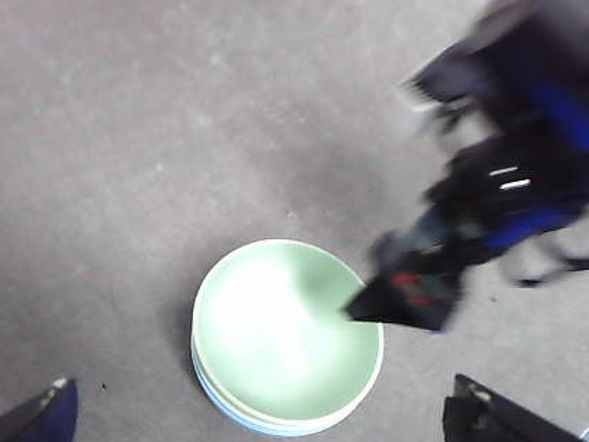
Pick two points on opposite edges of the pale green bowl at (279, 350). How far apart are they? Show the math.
Physical span ≈ 14.3 cm
Edge pixels: (194, 320), (382, 345)
Span in the image = √((382 − 194)² + (345 − 320)²) = 190 px
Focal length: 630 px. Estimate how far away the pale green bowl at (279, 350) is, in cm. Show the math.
Depth = focal length × physical span ÷ span in the image = 630 × 14.3 ÷ 190 = 47.4 cm
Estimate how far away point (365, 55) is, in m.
0.746
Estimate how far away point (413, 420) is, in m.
0.518
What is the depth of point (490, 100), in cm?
31.4
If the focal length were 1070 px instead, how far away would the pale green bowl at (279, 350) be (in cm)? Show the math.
Depth = focal length × physical span ÷ span in the image = 1070 × 14.3 ÷ 190 = 80.5 cm
